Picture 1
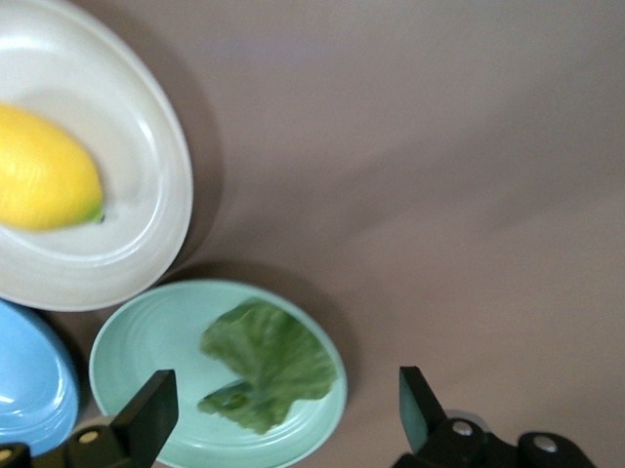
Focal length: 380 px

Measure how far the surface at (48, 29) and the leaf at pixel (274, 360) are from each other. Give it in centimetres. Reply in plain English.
I get 25.8 cm.
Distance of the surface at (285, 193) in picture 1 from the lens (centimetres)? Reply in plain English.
I'd say 25.3 cm.
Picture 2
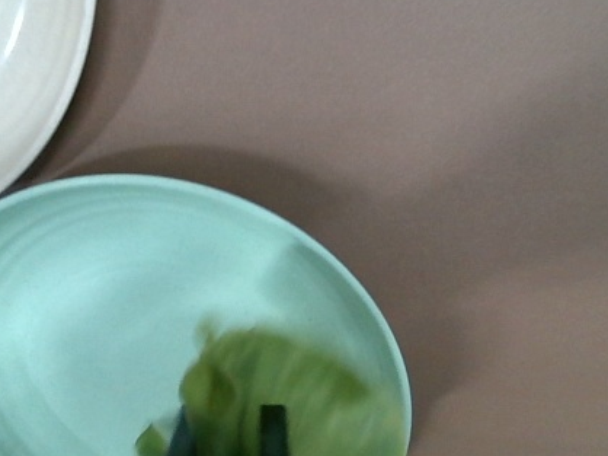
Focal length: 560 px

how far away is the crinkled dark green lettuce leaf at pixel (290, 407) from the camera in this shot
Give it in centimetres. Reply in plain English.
Its depth is about 16.0 cm.
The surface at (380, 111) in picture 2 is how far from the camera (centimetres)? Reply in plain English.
Around 19.5 cm.
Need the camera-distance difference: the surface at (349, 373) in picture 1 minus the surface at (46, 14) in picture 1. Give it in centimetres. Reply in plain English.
The gap is 10.3 cm.
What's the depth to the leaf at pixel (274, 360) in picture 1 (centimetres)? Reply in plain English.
Depth: 28.9 cm.
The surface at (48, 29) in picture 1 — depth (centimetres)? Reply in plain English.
Approximately 21.5 cm.
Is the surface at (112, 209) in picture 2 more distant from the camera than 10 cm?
yep
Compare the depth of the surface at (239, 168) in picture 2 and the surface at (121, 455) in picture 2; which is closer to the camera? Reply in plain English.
The surface at (239, 168) in picture 2 is nearer the lens.
